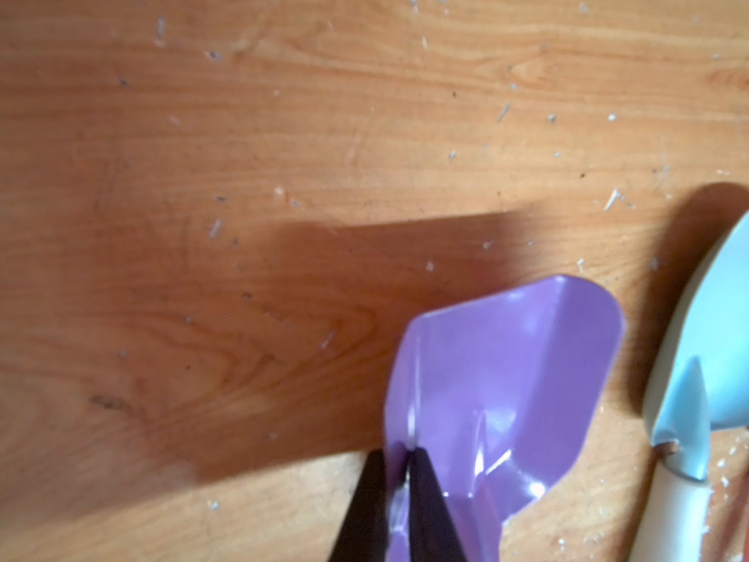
Input: In the wrist view, how should the gripper be shifted to sit in line with the purple shovel at [503, 379]? Round it. Say it as you would aloud.
Output: three centimetres to the right and one centimetre up
Input: how far till the fingertips are even with the purple shovel at [503, 379]
Round it. Say it as you would aloud.
Output: two centimetres
